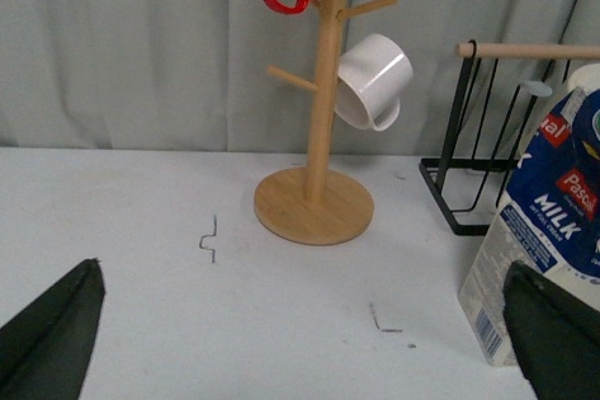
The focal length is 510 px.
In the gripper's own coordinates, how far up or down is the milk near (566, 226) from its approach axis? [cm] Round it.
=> down 14 centimeters
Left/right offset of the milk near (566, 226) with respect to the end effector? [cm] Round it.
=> right 20 centimeters
